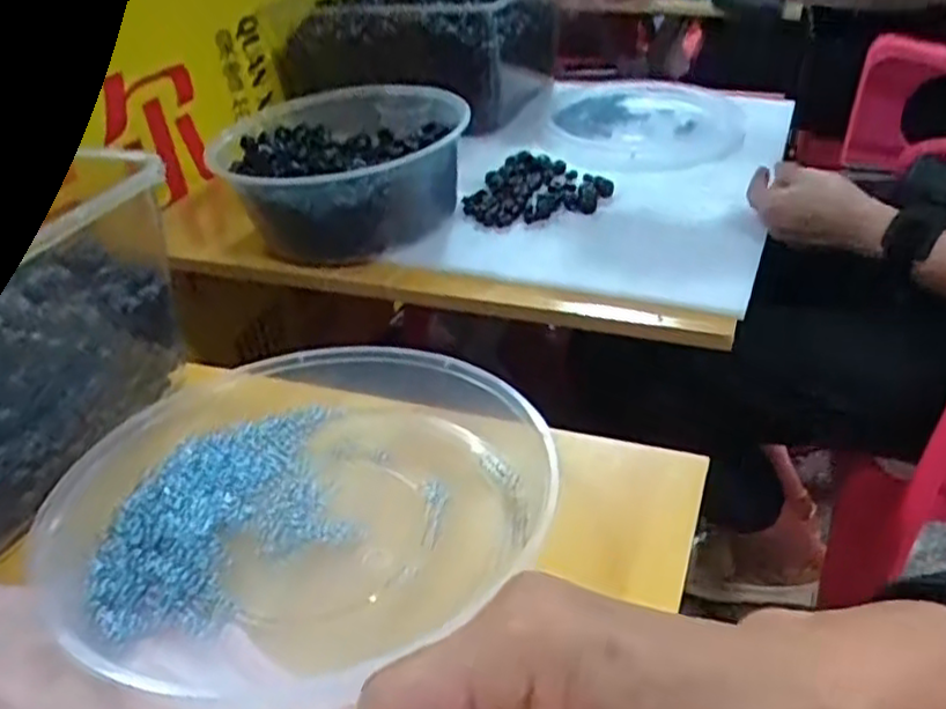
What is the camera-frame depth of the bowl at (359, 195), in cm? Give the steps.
Opposite edges: (208, 169), (471, 112)
Real size across the view ≈ 26.4 cm
Apparent size = √((471 − 208)² + (169 − 112)²) = 269 px
Focal length ≈ 780 px
Distance from the camera = focal length × real size ÷ apparent size = 780 × 26.4 ÷ 269 = 76.6 cm
